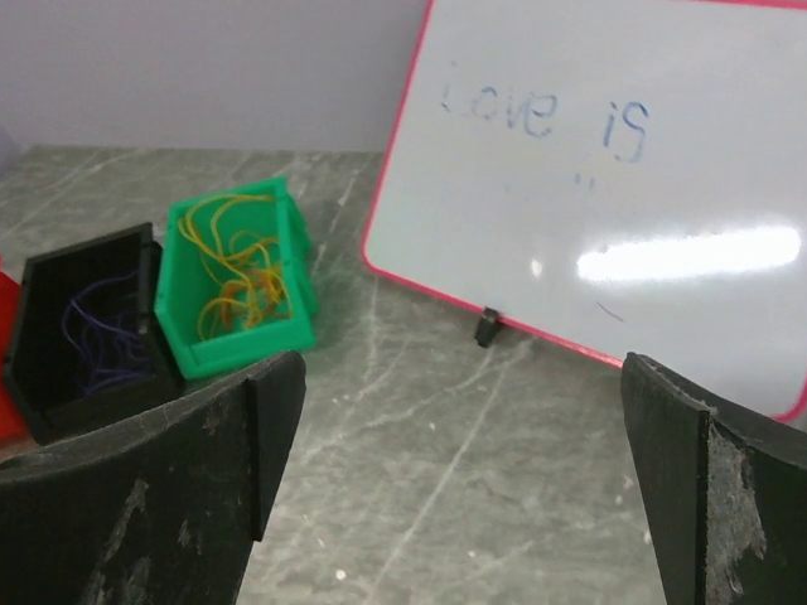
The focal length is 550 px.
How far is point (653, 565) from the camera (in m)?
0.387
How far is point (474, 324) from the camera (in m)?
0.526
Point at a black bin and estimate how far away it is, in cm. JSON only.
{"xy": [91, 368], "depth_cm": 51.1}
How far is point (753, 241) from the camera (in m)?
0.405
